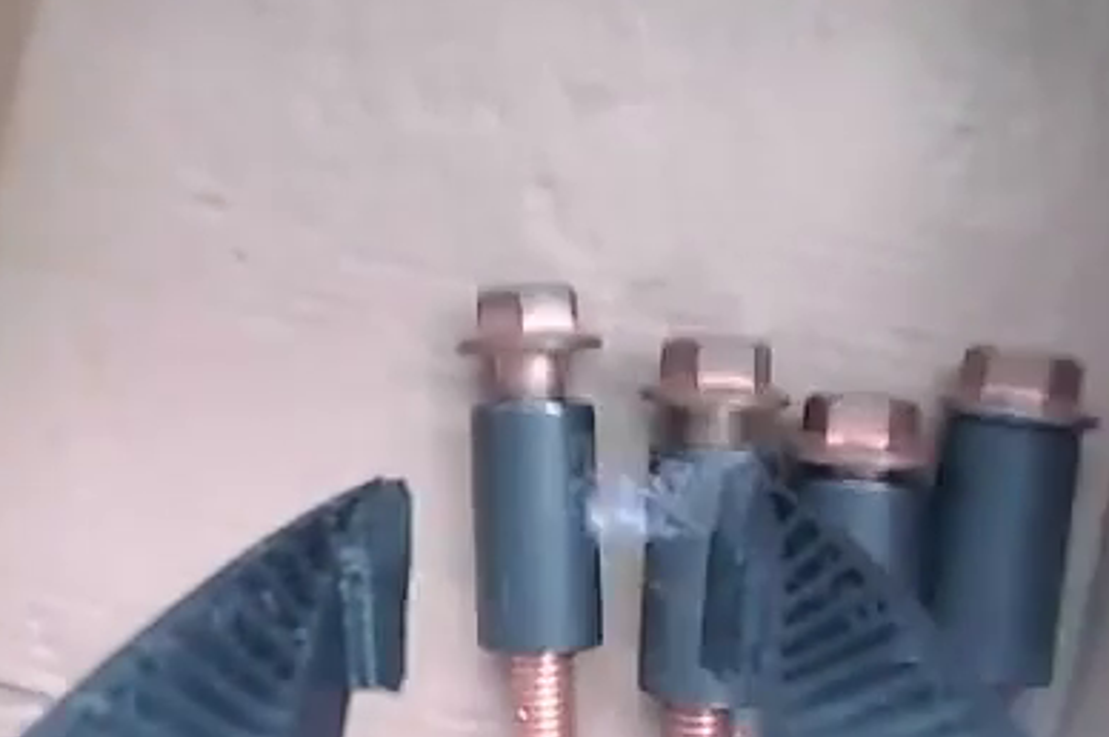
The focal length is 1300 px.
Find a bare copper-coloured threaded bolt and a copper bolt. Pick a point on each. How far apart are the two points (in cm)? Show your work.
Bare copper-coloured threaded bolt: at (864, 435), depth ≈ 18.0 cm
Copper bolt: at (1036, 387), depth ≈ 17.9 cm
Gap across the image ≈ 2.4 cm
Depth gap = 18.0 − 17.9 = 0.1 cm
Distance = √(gap across the image² + depth gap²) = √(2.4² + 0.1²) = 2.4 cm
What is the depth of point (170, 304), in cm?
21.8
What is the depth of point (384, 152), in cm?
21.7
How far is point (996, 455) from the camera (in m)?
0.179
